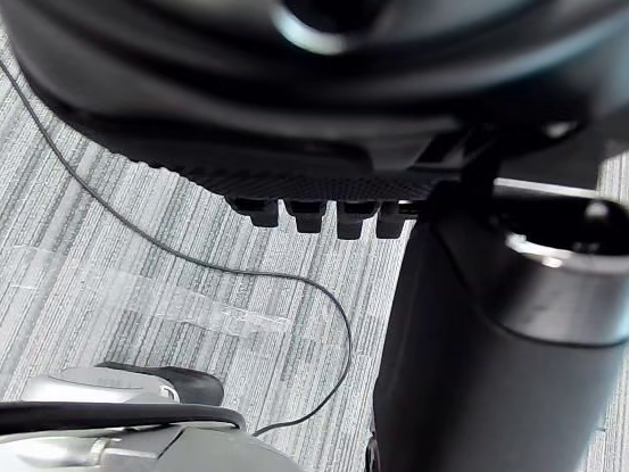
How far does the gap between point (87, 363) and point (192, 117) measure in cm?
63.3

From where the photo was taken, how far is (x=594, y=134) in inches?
1.79

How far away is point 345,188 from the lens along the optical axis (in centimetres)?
6.6

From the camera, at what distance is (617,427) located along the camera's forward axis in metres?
0.780

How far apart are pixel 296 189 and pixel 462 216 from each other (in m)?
0.036

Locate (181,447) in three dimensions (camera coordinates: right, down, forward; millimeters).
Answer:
(-28, 45, 70)

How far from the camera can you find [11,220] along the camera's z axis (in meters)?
0.570

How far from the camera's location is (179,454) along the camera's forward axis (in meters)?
0.067

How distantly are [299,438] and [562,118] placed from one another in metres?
0.666

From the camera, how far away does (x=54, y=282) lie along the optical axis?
0.555 m

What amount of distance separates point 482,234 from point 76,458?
84mm

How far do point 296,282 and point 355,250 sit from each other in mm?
141

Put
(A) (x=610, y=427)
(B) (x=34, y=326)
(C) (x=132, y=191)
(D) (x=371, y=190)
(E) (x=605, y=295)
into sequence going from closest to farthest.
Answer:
(E) (x=605, y=295)
(D) (x=371, y=190)
(B) (x=34, y=326)
(C) (x=132, y=191)
(A) (x=610, y=427)

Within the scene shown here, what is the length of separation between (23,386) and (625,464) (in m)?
1.320

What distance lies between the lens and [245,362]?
0.592 meters

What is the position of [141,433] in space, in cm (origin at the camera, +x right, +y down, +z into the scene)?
(-3.9, 4.5, 7.5)

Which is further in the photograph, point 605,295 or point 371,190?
point 371,190

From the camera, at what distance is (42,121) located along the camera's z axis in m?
0.621

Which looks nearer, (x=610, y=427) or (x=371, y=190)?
(x=371, y=190)

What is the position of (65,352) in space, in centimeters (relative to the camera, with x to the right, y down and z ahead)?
(-38.5, 18.1, 53.4)

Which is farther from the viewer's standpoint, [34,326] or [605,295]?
[34,326]

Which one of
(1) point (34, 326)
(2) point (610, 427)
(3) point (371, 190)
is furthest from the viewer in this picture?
(2) point (610, 427)

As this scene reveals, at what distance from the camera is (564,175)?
1.78 inches
